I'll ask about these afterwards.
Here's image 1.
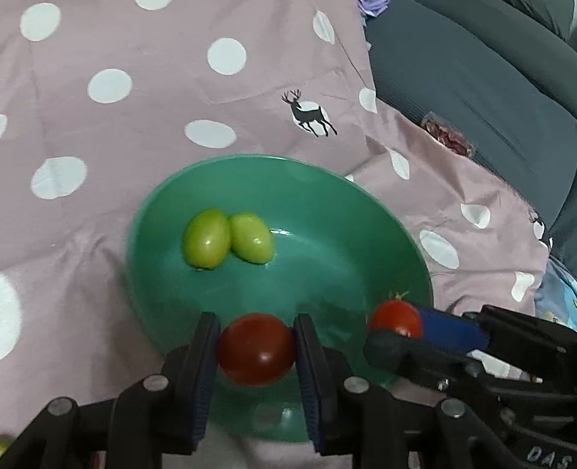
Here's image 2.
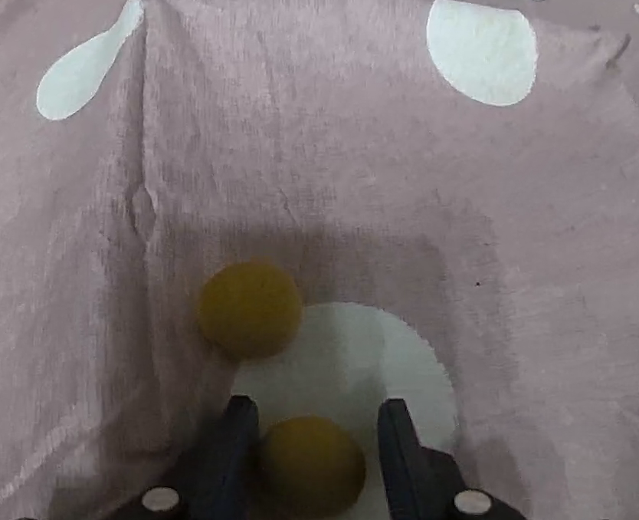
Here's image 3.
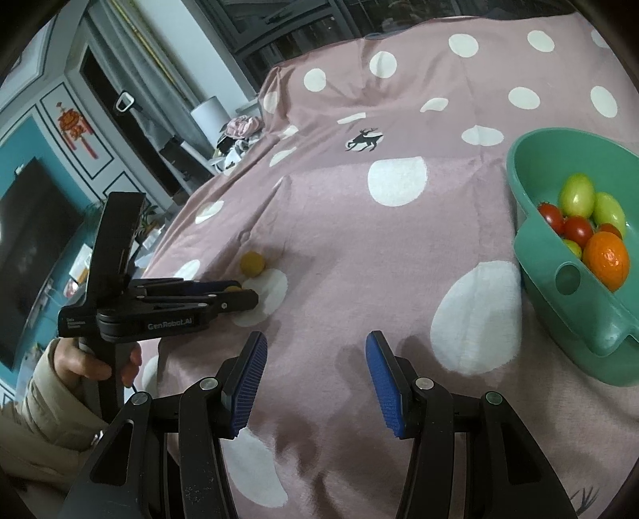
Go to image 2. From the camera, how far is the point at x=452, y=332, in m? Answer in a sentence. The depth is 0.148 m.
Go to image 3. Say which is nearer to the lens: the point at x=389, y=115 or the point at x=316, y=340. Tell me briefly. The point at x=316, y=340, by the look of it.
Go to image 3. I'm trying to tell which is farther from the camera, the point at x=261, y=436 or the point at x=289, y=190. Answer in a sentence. The point at x=289, y=190, it's more distant.
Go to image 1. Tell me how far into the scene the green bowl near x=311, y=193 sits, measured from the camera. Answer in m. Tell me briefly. Roughly 0.292 m from the viewpoint.
